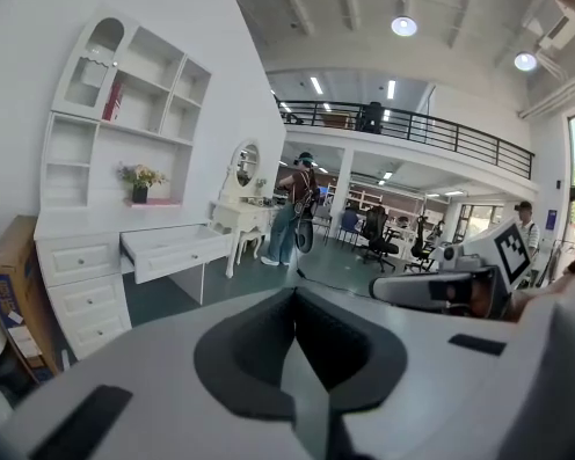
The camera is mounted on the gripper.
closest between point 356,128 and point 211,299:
Point 211,299
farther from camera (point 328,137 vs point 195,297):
Point 328,137
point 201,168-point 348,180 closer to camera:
Point 201,168
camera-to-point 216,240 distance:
1.00 metres
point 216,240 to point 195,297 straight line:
0.77 metres
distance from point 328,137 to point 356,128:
0.83 metres
